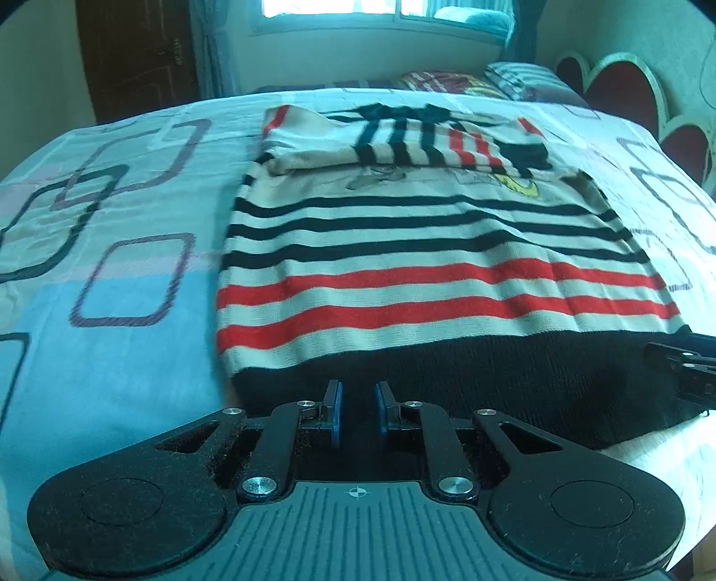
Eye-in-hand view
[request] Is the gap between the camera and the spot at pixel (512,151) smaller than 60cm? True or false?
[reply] true
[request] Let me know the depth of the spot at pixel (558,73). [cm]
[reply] About 155.9cm.
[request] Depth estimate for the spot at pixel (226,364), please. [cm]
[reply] About 17.6cm.
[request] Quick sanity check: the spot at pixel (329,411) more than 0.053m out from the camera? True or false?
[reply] true
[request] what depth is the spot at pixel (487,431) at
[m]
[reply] Depth: 0.081m.
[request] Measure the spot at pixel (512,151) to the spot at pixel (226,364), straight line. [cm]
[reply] Approximately 43.2cm.
